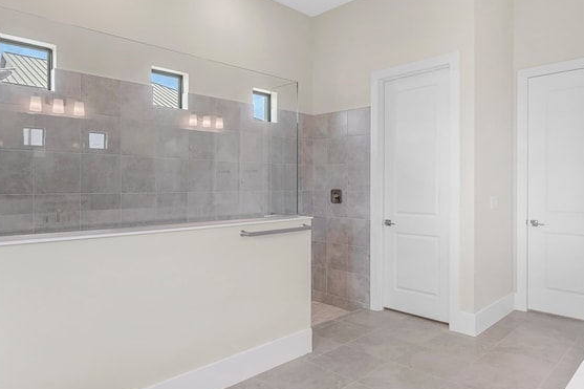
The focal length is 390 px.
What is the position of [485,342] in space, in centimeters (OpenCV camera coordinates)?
(151, 115, 305)

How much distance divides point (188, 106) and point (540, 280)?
3.59 m

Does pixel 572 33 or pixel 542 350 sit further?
pixel 572 33

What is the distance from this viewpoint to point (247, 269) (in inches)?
96.8

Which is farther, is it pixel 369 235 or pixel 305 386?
pixel 369 235

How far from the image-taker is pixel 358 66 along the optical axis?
4033 mm

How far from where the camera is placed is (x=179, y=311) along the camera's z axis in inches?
83.7

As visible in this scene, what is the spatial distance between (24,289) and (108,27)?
6.80 ft

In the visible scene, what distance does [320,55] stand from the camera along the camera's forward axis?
4.41 m

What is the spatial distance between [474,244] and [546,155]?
127 cm

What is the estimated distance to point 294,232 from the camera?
273cm

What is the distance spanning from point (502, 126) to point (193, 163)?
115 inches

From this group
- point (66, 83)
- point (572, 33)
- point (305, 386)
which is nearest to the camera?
point (66, 83)

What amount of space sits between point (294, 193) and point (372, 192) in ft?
4.20

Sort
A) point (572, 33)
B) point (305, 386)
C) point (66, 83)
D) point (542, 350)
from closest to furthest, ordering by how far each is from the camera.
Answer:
point (66, 83), point (305, 386), point (542, 350), point (572, 33)

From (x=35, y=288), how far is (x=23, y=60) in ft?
3.34

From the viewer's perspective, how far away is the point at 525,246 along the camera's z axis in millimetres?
3823

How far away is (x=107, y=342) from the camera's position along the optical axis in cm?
186

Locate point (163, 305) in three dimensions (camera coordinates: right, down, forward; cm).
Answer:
(-68, 59, 206)

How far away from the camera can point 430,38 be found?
11.3ft

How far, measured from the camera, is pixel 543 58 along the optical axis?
12.0 ft

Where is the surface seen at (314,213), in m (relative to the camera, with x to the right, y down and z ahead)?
(0.25, 0.22, 4.44)

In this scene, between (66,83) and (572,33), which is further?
(572,33)
